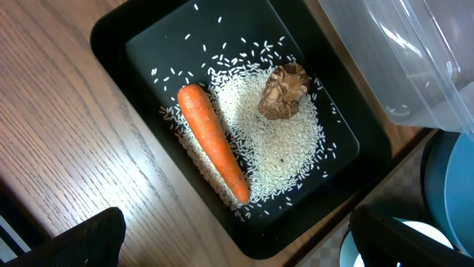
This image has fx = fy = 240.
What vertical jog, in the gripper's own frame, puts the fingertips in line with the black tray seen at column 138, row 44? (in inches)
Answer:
up 1.8 inches
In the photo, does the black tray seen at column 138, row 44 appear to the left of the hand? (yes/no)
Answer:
yes
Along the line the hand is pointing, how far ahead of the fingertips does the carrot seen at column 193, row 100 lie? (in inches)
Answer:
5.7 inches
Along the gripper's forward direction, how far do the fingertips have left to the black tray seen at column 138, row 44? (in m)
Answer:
0.189 metres
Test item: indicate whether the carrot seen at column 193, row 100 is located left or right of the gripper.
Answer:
left
